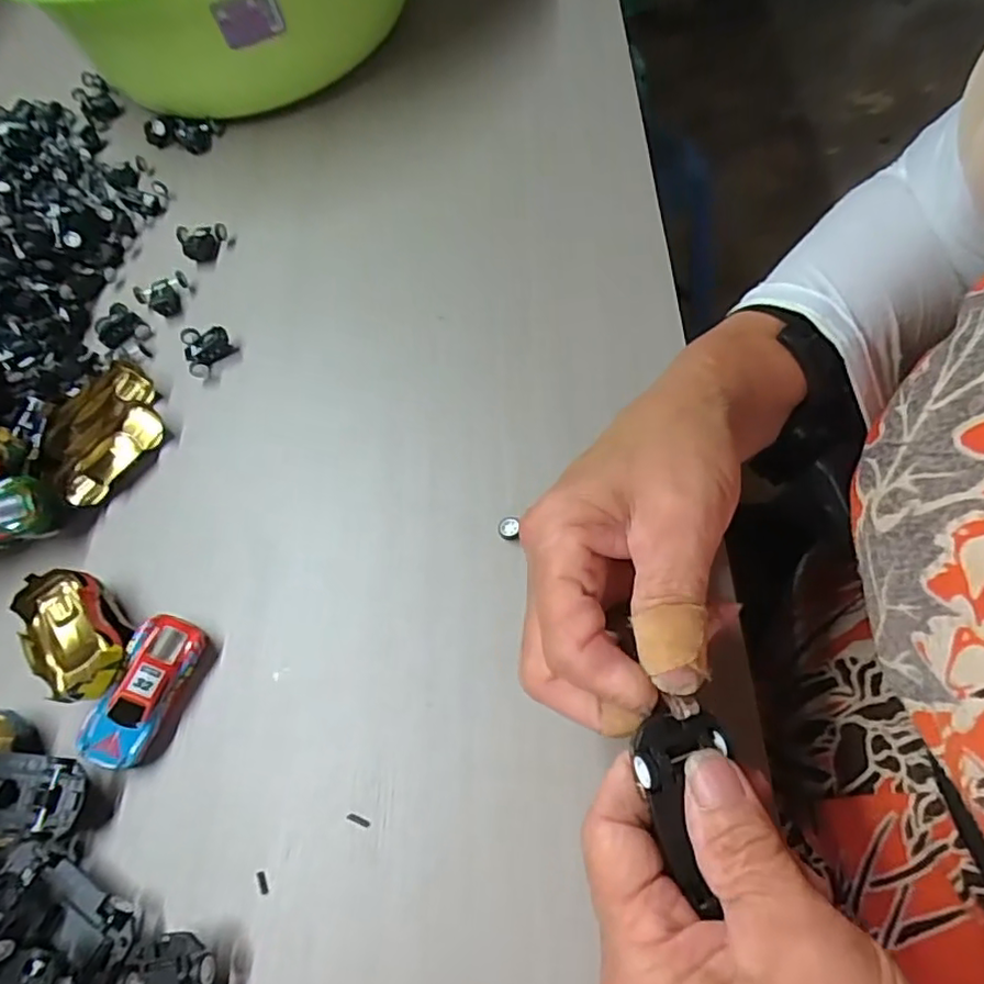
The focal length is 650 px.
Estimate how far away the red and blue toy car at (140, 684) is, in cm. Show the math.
Endpoints: (184, 619), (99, 768)
Real size ≈ 7.3 cm
Size in the image = √((184 − 99)² + (768 − 619)²) = 172 px
Depth = focal length × real size ÷ size in the image = 650 × 7.3 ÷ 172 = 27.6 cm
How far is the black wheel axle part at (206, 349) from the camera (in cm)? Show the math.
Endpoints: (183, 351), (239, 351)
Real size ≈ 3.3 cm
Size in the image = 239 − 183 = 56 px
Depth = focal length × real size ÷ size in the image = 650 × 3.3 ÷ 56 = 38.3 cm
